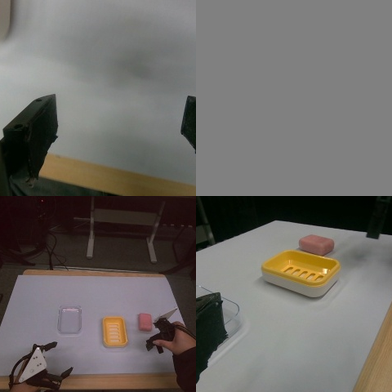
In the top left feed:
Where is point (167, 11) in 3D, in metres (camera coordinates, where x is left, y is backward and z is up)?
(-0.055, -0.140, 0.069)

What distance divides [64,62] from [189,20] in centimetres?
10.8

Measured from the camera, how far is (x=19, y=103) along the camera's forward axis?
17.4 cm

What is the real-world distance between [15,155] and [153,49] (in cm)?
12.8

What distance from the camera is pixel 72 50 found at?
0.510 ft

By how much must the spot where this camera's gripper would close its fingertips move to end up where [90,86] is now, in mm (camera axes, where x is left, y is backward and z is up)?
(18, -50, 17)

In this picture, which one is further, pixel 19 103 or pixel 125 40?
pixel 19 103

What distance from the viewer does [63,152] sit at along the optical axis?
0.599 ft

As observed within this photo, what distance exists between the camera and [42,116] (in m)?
0.082

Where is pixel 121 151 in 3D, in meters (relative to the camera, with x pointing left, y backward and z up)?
(-0.023, -0.175, -0.053)

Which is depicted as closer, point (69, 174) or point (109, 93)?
point (109, 93)

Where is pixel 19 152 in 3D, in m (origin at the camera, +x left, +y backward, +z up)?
(0.030, -0.068, -0.021)

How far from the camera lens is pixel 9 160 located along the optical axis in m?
0.069

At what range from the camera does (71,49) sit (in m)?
0.155

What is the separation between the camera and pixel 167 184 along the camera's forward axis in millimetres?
184

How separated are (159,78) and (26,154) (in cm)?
12.4

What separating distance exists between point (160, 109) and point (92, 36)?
0.088 meters

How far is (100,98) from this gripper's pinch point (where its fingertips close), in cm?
5.3

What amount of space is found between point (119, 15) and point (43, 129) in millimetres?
111

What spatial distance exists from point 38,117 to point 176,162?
0.151m

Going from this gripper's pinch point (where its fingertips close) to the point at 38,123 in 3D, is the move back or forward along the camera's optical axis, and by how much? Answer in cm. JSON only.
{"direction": "back", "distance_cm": 3.5}

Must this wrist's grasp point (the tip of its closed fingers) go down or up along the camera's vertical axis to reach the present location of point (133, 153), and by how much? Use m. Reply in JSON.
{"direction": "down", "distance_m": 0.049}

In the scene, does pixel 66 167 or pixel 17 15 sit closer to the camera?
pixel 17 15

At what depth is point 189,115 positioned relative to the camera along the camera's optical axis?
3.71 inches

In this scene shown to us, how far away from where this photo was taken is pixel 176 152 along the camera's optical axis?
0.169 m
